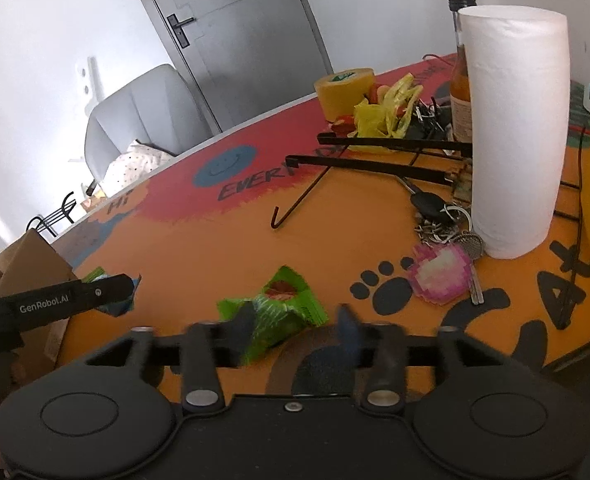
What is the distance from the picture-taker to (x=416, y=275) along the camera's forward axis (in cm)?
18.2

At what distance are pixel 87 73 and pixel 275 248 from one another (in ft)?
6.388

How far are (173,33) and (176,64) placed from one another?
20.0cm

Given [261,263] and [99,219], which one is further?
[99,219]

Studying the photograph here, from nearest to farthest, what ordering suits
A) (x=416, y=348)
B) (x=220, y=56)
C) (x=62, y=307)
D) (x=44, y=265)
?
(x=416, y=348), (x=62, y=307), (x=44, y=265), (x=220, y=56)

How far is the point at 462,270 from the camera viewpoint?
16.6 centimetres

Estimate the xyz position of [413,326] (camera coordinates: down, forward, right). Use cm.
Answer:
(5.0, 16.4, 6.8)

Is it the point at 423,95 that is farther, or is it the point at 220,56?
the point at 220,56

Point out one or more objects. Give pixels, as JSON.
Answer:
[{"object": "green snack", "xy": [280, 309]}]

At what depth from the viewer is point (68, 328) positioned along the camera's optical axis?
0.909 ft

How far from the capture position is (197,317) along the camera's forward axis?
226mm

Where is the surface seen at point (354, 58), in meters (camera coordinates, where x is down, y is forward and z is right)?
(-0.876, 1.295, 0.291)

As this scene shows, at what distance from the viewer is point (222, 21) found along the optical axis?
1.427 metres

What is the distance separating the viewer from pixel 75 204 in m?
1.659

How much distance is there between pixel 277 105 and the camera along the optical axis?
1841 millimetres

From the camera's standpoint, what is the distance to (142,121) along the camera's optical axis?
941 millimetres

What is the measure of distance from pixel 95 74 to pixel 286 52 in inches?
47.45
